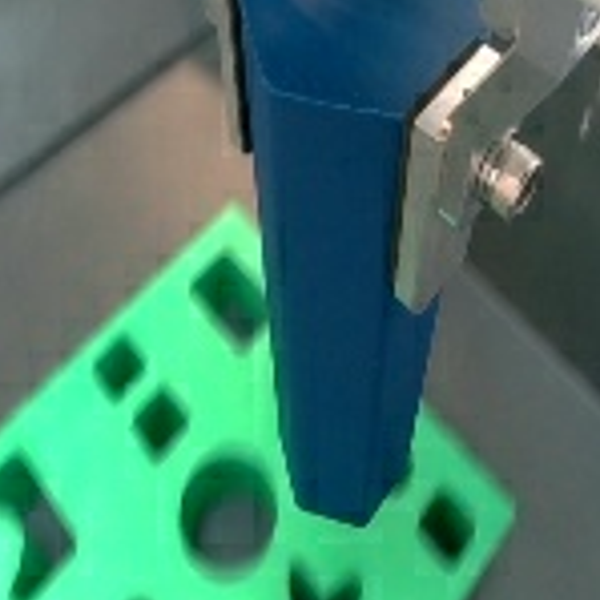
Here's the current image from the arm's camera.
Camera-to-spot at <2, 485> range in meters?
Answer:
About 0.35 meters
Distance from the bar at <352, 287> to the spot at <569, 320> in meters?
Answer:
About 0.31 meters
Measure the spot at <2, 485> to the spot at <183, 187>, straight line. (Unit: meters)
Answer:
About 0.21 meters
Tell me how far into the scene the bar at <352, 287> sits, measured from the camera. (Unit: meters)
Answer:
About 0.14 meters
what depth is the spot at <2, 489> at
(Unit: meters)
Answer:
About 0.35 meters
Is the camera more than 0.7 meters away from the spot at <569, 320>?
Answer:
No
